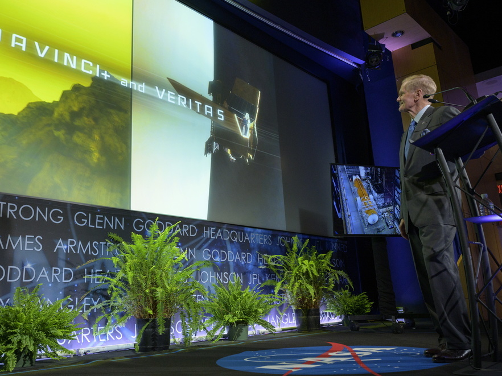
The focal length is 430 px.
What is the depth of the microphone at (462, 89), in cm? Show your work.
Edges: (423, 97), (472, 95)
True size across the line of sight ≈ 21.1 cm
Size in pixels = √((472 - 423)² + (97 - 95)²) = 49 px
Depth = focal length · true size / size in pixels = 430 · 21.1 / 49 = 185.2 cm
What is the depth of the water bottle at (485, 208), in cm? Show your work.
Edges: (486, 193), (486, 215)
True size across the line of sight ≈ 9.6 cm
Size in pixels = 215 - 193 = 22 px
Depth = focal length · true size / size in pixels = 430 · 9.6 / 22 = 187.6 cm
